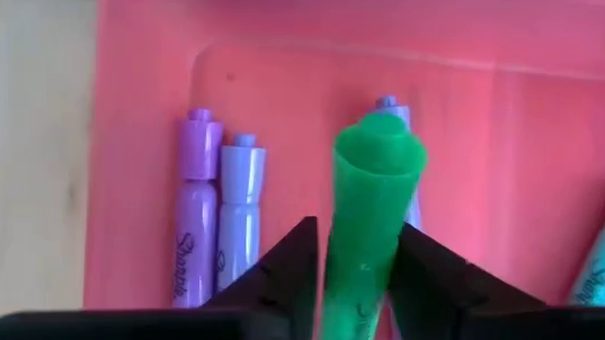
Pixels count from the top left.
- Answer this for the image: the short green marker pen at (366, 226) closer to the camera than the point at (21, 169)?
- yes
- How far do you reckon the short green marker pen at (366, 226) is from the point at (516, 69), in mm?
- 147 mm
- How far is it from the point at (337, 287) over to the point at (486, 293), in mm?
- 36 mm
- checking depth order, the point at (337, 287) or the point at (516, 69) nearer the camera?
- the point at (337, 287)
